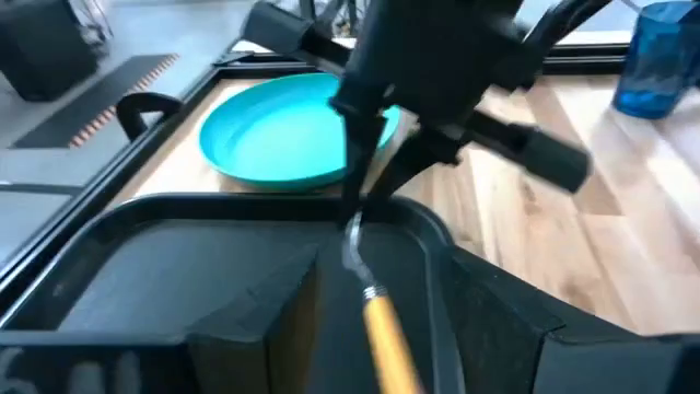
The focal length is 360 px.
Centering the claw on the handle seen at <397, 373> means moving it 5 mm right and 36 mm down.
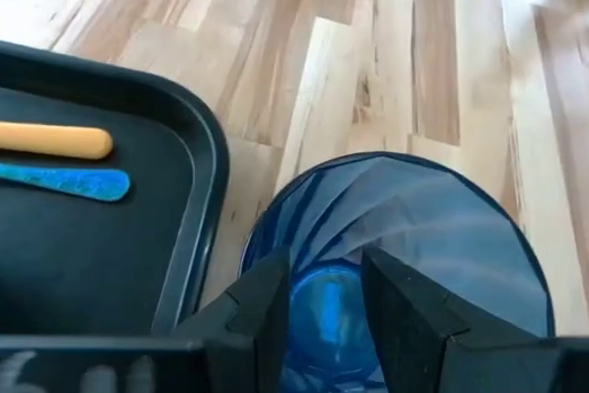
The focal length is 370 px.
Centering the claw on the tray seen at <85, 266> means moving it 126 mm left and 46 mm down.
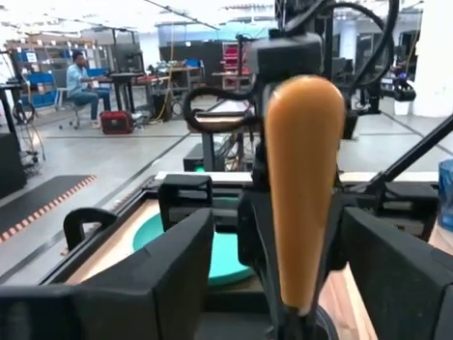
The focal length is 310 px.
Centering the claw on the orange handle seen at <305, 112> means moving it 3 mm right and 42 mm up.
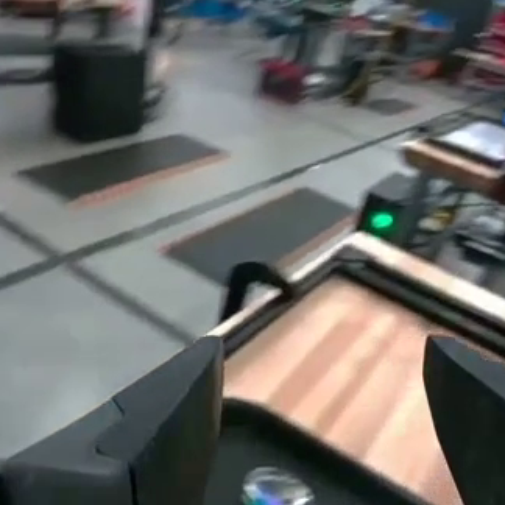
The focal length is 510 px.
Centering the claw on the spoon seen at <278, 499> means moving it 16 mm left and 266 mm down.
